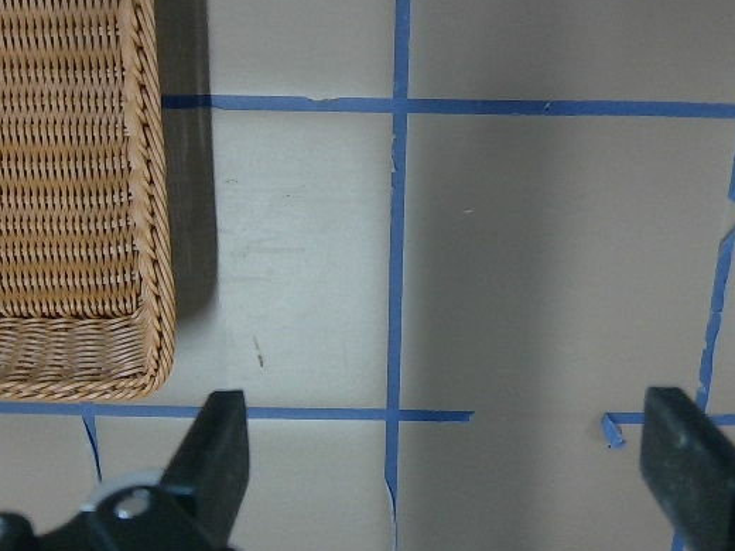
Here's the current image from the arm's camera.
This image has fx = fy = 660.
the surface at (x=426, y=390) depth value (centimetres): 51.4
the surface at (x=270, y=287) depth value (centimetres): 49.4
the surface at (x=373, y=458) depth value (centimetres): 53.4
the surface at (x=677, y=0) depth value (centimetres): 42.0
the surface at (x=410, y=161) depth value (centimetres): 46.1
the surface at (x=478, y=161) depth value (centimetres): 45.8
